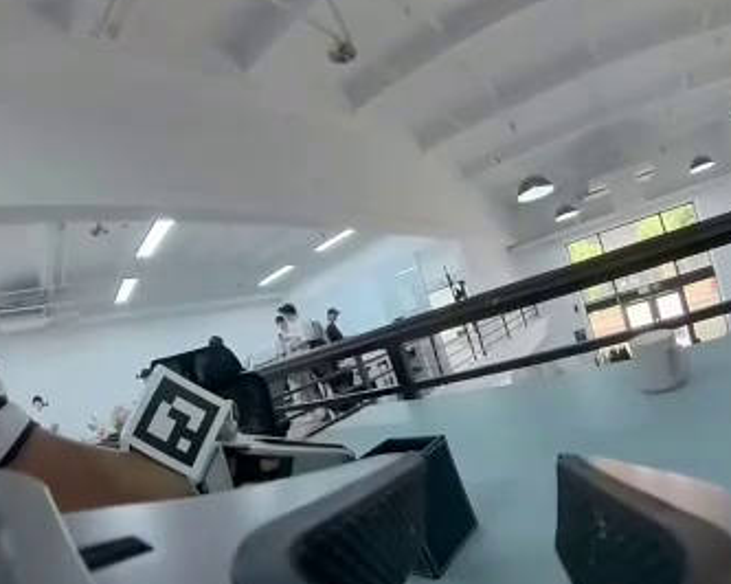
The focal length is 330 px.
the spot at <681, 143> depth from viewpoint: 414 centimetres
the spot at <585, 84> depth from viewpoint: 372 centimetres
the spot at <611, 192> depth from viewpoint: 527 centimetres
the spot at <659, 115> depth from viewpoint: 401 centimetres
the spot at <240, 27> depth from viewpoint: 261 centimetres
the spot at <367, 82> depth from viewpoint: 380 centimetres
